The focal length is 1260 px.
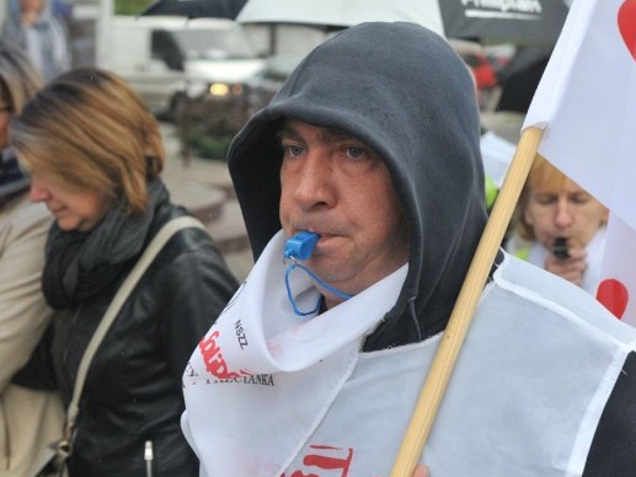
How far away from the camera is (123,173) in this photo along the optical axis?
3.14 metres

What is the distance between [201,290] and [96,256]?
27cm

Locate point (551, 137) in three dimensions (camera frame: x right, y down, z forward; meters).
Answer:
(0.37, -0.16, 2.04)

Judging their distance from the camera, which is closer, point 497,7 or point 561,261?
point 561,261

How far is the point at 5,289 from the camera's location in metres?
3.32

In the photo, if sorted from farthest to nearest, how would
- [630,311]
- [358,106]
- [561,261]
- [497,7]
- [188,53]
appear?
[188,53]
[497,7]
[561,261]
[630,311]
[358,106]

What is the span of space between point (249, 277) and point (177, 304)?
93 cm

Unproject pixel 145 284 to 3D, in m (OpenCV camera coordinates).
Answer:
(-0.41, 0.11, 3.01)

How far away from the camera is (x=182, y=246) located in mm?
3036

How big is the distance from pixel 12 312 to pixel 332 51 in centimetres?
173

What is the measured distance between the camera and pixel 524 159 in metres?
1.89

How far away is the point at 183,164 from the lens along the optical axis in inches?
650

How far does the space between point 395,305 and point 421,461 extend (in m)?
0.23

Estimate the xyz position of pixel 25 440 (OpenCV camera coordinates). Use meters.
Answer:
(-0.79, 0.55, 3.36)

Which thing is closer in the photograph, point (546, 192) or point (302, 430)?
point (302, 430)

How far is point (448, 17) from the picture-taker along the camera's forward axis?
4415 mm

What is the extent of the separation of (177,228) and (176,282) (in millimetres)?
169

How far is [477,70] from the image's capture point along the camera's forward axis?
22975 millimetres

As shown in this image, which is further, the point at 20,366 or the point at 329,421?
the point at 20,366

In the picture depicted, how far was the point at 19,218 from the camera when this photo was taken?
3.47 meters

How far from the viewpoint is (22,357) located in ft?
10.9

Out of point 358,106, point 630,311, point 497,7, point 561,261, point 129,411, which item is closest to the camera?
point 358,106

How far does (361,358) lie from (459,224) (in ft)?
0.79
